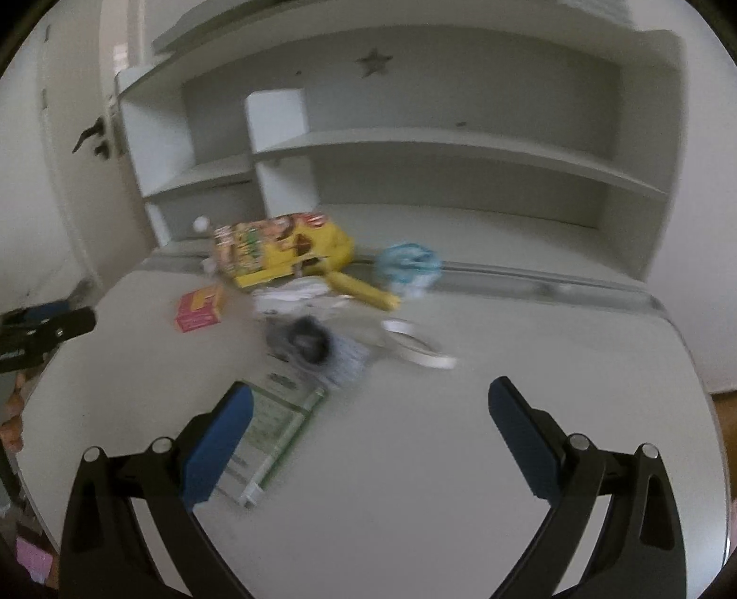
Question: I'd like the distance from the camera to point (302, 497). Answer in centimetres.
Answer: 14.0 centimetres

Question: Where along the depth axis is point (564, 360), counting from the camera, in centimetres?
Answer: 19.5 centimetres

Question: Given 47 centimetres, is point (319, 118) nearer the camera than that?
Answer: Yep

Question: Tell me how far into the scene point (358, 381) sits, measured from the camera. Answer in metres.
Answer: 0.203 metres

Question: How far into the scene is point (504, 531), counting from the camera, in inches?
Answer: 4.4 inches

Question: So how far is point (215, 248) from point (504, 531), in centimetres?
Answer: 34.7 centimetres

